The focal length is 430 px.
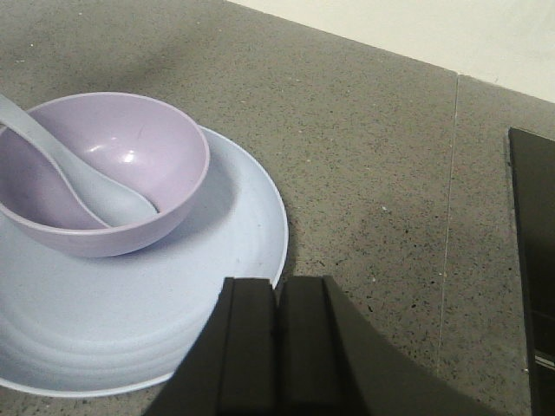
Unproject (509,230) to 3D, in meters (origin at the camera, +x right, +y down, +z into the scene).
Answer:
(0.205, 0.033, 0.380)

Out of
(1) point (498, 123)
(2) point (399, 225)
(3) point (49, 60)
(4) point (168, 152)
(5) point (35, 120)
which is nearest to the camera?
(5) point (35, 120)

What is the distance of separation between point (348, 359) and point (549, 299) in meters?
0.326

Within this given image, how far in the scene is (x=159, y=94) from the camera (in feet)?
1.426

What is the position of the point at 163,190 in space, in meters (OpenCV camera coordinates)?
(-0.085, -0.003, 0.325)

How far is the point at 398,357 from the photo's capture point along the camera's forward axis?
0.252 feet

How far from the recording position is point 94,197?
304 millimetres

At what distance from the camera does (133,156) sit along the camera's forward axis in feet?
1.096

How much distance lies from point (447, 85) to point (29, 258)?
1.622 ft

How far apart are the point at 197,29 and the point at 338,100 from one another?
209 mm

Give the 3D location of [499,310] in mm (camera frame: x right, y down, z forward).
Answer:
(166, 87, 321)

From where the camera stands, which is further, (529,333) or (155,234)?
(529,333)

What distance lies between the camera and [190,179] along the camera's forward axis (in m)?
0.304

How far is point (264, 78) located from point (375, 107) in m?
0.129

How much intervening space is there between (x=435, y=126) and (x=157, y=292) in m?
0.349

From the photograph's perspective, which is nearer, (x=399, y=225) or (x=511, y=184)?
(x=399, y=225)

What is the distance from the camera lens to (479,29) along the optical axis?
0.534 metres

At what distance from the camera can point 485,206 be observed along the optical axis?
0.397 metres

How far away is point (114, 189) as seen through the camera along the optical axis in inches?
12.31

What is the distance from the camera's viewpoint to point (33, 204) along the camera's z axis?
281mm

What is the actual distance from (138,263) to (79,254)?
45 mm

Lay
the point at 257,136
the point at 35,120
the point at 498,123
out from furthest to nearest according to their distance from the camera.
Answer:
the point at 498,123, the point at 257,136, the point at 35,120

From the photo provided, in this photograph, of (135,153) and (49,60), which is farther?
(49,60)
